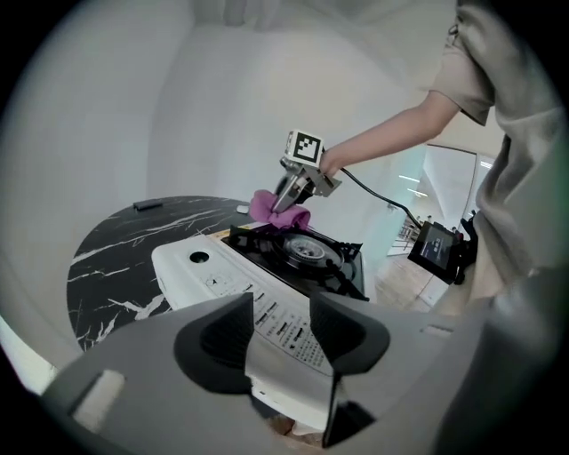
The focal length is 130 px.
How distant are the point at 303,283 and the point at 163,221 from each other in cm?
43.5

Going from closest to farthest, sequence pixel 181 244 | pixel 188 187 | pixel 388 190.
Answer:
pixel 181 244
pixel 188 187
pixel 388 190

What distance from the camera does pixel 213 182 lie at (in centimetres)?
89.0

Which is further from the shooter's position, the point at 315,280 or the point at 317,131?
the point at 317,131

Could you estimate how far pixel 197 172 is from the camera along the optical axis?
823 millimetres

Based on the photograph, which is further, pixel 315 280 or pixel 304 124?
pixel 304 124

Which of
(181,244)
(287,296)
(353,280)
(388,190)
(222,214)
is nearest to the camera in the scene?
(287,296)

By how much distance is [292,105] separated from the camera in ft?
2.632

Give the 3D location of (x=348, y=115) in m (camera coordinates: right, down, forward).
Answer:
(0.594, -1.027, 0.942)

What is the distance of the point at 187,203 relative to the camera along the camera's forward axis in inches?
19.62

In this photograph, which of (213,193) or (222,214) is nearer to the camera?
(222,214)

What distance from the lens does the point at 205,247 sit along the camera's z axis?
6.68 inches

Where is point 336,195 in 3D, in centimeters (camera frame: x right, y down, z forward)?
(53.7, -32.8, 129.8)

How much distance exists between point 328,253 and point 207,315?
0.230 metres

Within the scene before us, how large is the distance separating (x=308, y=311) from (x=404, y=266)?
13.241ft

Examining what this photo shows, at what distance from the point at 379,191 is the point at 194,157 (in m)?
1.972

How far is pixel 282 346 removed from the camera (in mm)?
84

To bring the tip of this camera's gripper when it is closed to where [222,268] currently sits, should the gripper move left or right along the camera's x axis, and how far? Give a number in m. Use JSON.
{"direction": "left", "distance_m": 0.079}

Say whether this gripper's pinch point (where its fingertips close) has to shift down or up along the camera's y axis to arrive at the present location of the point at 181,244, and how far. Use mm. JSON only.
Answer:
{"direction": "up", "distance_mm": 29}

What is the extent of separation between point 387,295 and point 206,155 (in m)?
2.674

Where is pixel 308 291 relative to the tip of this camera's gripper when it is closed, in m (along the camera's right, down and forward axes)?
(0.021, 0.023, 0.041)

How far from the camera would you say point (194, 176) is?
2.706 ft

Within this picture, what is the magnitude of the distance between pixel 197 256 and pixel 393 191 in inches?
88.77

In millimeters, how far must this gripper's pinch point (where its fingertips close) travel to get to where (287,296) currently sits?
32

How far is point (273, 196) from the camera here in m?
0.316

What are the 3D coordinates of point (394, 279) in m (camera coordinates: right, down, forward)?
(2.070, 0.986, 2.005)

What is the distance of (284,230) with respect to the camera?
11.42 inches
